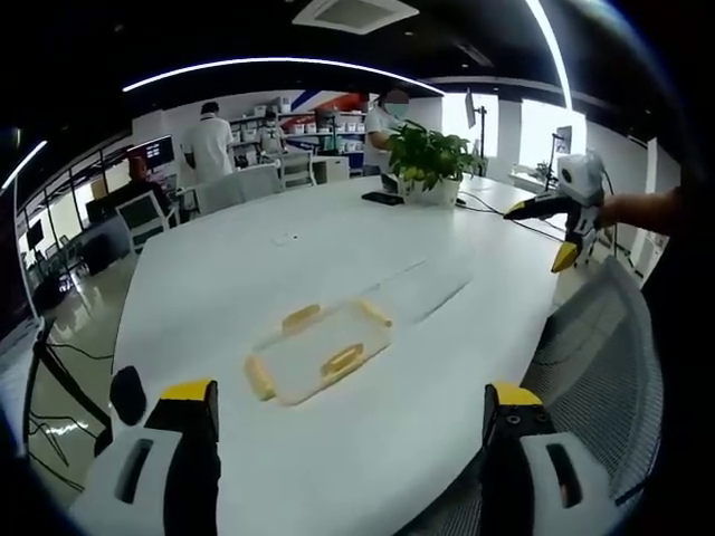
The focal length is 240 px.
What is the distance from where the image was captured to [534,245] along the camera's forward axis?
57.2 cm

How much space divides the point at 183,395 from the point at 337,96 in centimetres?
705.3

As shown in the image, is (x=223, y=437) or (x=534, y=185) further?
(x=534, y=185)

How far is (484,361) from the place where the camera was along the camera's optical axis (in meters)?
0.27

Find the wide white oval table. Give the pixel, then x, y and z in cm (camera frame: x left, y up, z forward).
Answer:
(335, 246), at (4.3, 7.2, 56.3)

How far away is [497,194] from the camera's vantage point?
3.711 ft

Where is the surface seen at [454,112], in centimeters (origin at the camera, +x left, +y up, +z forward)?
(-256.2, 419.1, 456.0)

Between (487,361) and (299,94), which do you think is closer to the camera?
(487,361)

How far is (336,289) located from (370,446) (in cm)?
26.9

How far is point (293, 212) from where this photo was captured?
0.81 metres

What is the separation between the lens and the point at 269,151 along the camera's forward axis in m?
4.10

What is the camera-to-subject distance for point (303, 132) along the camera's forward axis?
5.02 m

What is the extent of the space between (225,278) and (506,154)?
5.85 metres

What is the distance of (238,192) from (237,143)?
5.03 meters

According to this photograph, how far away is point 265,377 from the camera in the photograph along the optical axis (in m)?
0.26

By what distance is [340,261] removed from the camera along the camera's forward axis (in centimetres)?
49.7

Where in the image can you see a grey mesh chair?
(609, 357)

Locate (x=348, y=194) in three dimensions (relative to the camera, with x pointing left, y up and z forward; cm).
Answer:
(2.6, 36.1, 100.6)

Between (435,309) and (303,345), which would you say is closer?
(303,345)
